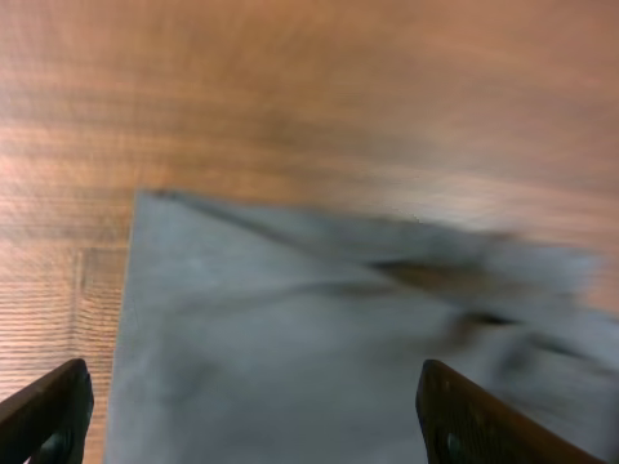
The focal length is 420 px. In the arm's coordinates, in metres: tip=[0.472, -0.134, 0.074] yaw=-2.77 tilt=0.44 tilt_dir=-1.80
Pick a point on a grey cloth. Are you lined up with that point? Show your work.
Grey cloth: at (293, 304)
Where the gripper would land: (204, 293)
Error right in the image ≈ 0.040 m
Error up in the image ≈ -0.007 m
Image right, in the arm's axes = (cos(yaw), sin(yaw)) = (cos(-2.77), sin(-2.77)) = (-0.932, -0.363)
Image up, in the arm's axes = (-sin(yaw), cos(yaw)) = (0.363, -0.932)
Move = error right × image right + error up × image up = 0.040 × (-0.932, -0.363) + (-0.007) × (0.363, -0.932) = (-0.040, -0.008) m
Goal = tip + move = (0.472, -0.134) + (-0.040, -0.008) = (0.432, -0.142) m
Length of the move = √((-0.040)² + (-0.008)²) = 0.041 m
Lined up (within 0.02 m)? 0.041 ≥ 0.02, so no
